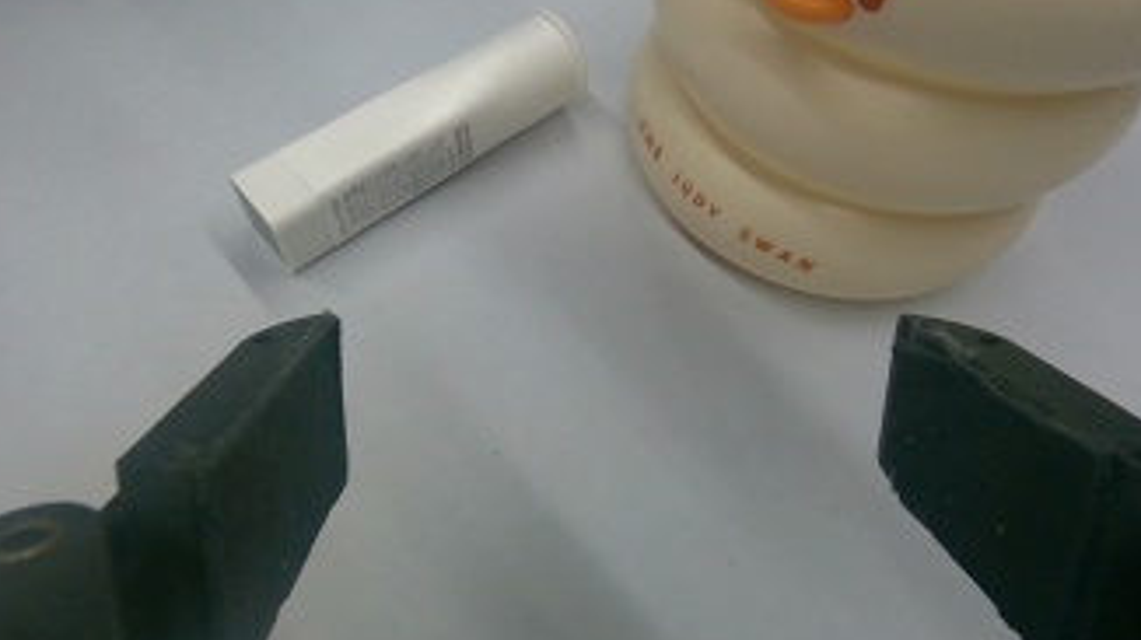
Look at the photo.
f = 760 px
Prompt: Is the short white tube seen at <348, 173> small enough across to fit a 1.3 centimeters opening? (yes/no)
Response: no

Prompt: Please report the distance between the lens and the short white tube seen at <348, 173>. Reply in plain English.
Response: The short white tube seen at <348, 173> is at a depth of 16.5 centimeters.

